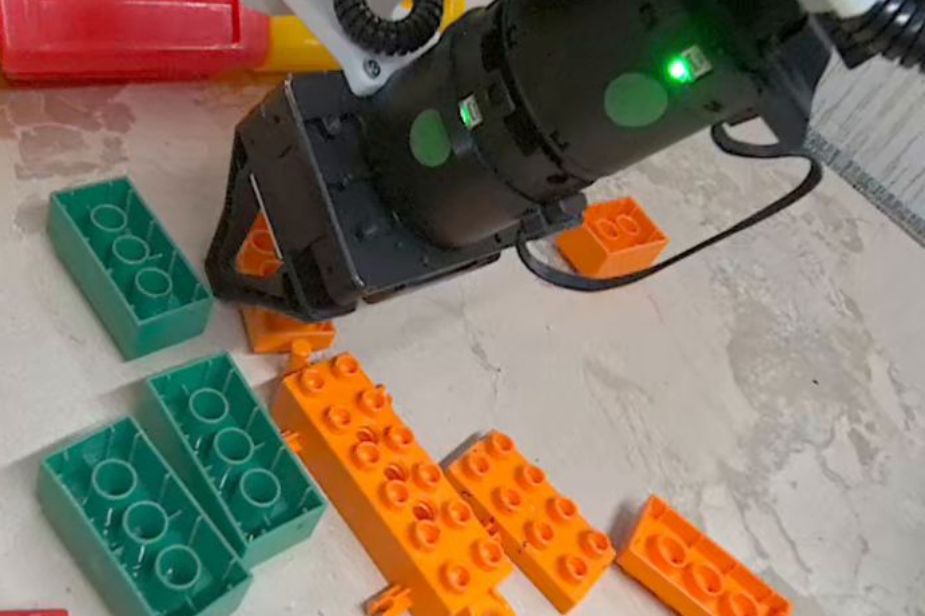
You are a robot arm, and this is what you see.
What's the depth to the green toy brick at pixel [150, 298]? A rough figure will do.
roughly 317 millimeters
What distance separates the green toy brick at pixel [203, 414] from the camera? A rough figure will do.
roughly 304 millimeters
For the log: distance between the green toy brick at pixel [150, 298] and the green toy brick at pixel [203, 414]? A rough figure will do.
roughly 45 millimeters
